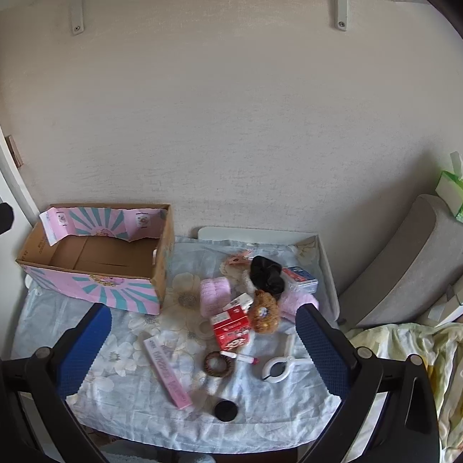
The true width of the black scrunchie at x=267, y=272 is 7 cm.
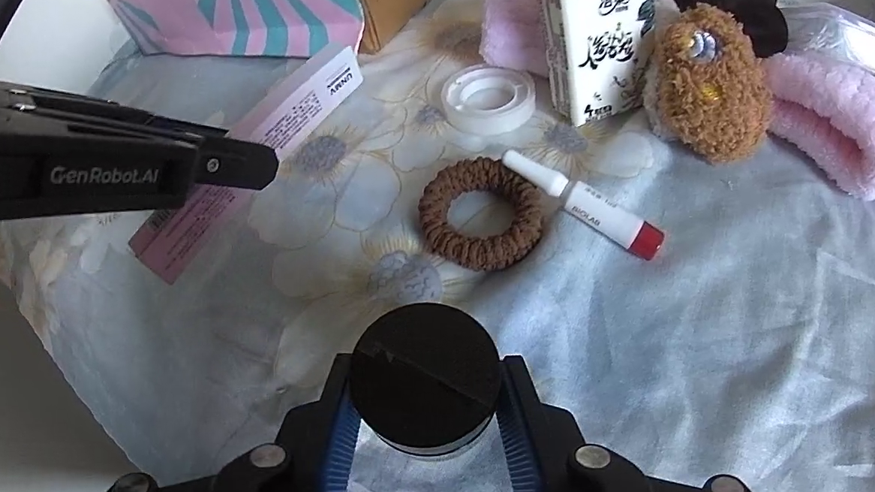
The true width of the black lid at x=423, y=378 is 3 cm.
